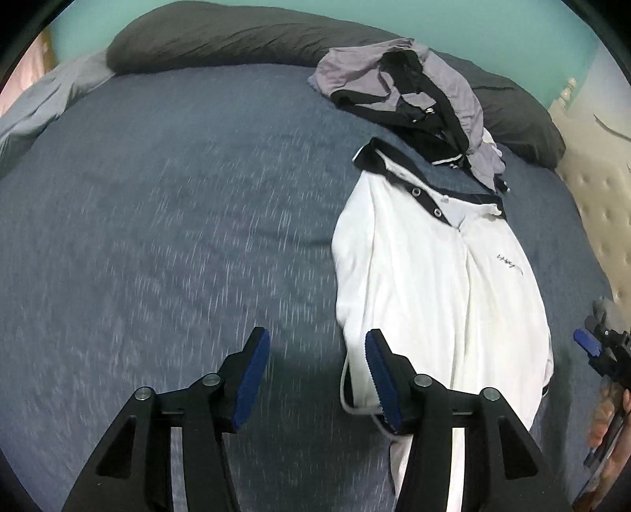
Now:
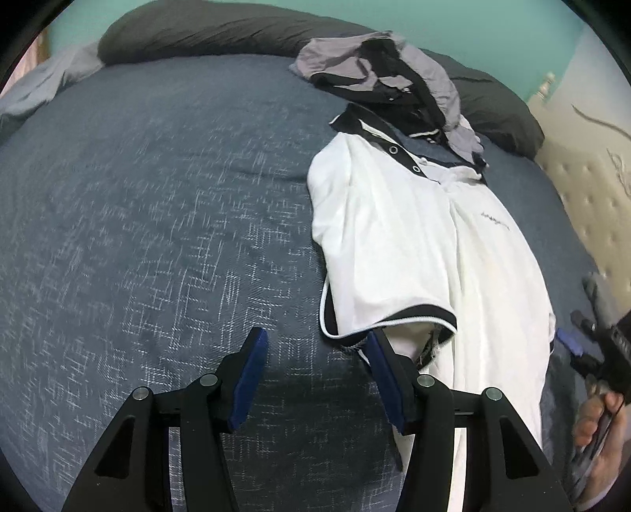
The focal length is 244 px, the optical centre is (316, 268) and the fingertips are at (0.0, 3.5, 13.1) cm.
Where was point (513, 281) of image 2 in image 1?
[517, 330]
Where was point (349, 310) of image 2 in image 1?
[364, 387]
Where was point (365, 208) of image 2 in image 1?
[385, 283]
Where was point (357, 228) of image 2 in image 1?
[377, 309]
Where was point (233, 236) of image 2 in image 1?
[265, 314]
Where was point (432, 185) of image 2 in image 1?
[452, 233]
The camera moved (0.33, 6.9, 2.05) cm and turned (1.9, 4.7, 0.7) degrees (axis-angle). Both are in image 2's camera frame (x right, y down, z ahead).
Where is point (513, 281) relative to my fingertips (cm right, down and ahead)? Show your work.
In image 1: (517, 330)
Lens distortion: too large to triangulate
Depth by eye ≈ 22.2 cm
Right of the camera ≈ 23.6 cm
Down from the camera ≈ 1.6 cm
Offset = (right, down, depth) - fingertips = (23.6, 1.6, 22.2) - (0.0, 3.5, 13.1) = (23.6, -1.9, 9.1) cm
Is that point where the fingertips would close? no
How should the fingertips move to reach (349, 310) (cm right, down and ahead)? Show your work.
In image 1: (364, 387)
Lens distortion: too large to triangulate
Depth by eye ≈ 14.2 cm
Right of the camera = (x - centre x) * depth / focal length = (349 - 316) * 14.2 / 244 = 1.9 cm
Down from the camera = (y - centre y) * depth / focal length = (310 - 268) * 14.2 / 244 = 2.4 cm
Offset = (right, down, depth) - fingertips = (1.9, 2.4, 14.2) - (0.0, 3.5, 13.1) = (1.9, -1.1, 1.1) cm
Is that point where the fingertips would close? maybe
